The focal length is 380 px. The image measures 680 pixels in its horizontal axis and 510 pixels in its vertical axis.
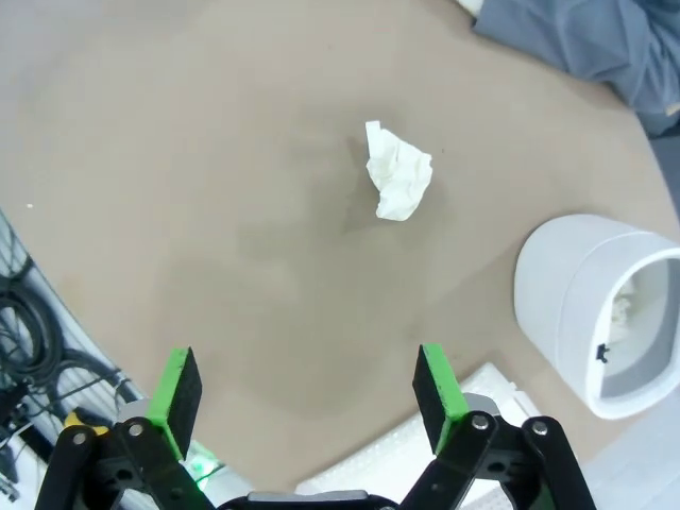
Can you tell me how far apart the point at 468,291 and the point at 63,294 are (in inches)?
16.38

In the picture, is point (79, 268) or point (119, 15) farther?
point (79, 268)

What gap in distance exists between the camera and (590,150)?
30.0 cm

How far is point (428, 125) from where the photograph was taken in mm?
299

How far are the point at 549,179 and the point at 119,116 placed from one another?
395 mm

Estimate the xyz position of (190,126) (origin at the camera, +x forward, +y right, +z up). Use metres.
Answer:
(0.299, -0.128, 0.117)

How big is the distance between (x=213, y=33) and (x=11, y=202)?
0.29m

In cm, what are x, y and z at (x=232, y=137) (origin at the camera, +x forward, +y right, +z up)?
(30.2, -9.1, 10.5)

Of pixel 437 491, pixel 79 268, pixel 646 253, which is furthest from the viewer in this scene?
pixel 79 268

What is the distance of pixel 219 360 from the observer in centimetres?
35.9

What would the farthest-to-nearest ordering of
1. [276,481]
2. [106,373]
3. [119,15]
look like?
[106,373] → [276,481] → [119,15]

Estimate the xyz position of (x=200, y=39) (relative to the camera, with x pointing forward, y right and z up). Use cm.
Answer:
(27.8, -12.1, 19.3)

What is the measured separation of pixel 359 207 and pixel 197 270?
155mm

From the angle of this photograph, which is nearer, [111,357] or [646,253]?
[646,253]

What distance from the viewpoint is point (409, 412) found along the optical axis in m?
0.38

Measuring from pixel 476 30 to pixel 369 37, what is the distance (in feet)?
0.30

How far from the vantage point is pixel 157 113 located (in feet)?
0.97

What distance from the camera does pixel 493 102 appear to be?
29.2cm

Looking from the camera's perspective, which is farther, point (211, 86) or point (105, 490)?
point (211, 86)

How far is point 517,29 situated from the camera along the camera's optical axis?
24.9cm

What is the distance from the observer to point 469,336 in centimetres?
35.1

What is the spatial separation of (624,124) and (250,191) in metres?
0.36

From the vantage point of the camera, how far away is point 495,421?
0.305 feet
